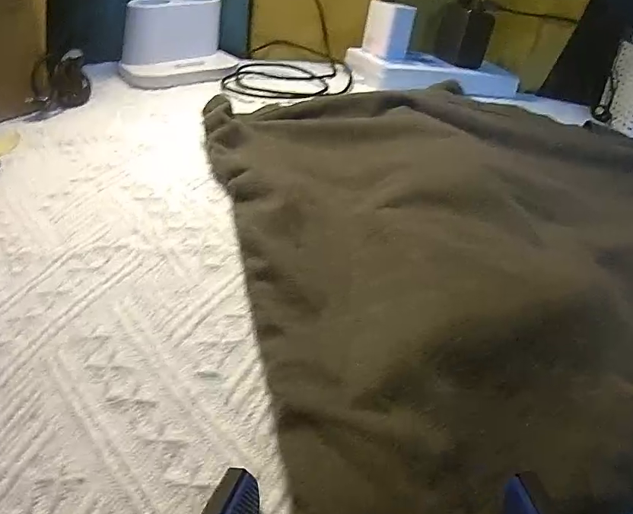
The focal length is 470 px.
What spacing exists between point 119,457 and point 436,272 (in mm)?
122

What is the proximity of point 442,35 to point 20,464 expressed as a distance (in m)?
0.504

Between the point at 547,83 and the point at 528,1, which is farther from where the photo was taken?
the point at 547,83

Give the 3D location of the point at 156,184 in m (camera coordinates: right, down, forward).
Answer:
(-0.086, -0.041, 0.237)

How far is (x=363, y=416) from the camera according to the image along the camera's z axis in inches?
4.67

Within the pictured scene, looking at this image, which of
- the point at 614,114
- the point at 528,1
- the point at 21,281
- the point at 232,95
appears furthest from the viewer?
the point at 614,114

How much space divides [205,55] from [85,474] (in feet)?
1.336

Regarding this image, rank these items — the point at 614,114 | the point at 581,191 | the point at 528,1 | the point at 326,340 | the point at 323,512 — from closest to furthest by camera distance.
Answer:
the point at 323,512, the point at 326,340, the point at 581,191, the point at 528,1, the point at 614,114

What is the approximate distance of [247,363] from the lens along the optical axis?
0.150 meters

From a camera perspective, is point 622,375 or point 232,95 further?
point 232,95

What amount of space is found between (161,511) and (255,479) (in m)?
0.028

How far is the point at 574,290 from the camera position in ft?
0.508

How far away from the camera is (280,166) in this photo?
24.8 centimetres

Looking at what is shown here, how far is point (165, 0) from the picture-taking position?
38.4 cm

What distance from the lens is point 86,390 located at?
134 mm

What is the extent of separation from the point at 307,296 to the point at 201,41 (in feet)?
1.150

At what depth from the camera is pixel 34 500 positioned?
0.100m

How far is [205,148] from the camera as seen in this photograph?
275 millimetres

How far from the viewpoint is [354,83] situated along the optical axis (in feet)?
1.400

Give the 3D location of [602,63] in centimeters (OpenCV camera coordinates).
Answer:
(35.2, -27.7, 48.5)

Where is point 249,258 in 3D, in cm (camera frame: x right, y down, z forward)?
(-2.8, 0.0, 18.9)

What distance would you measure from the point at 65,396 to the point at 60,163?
17.7cm

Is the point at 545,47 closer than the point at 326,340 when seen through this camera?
No
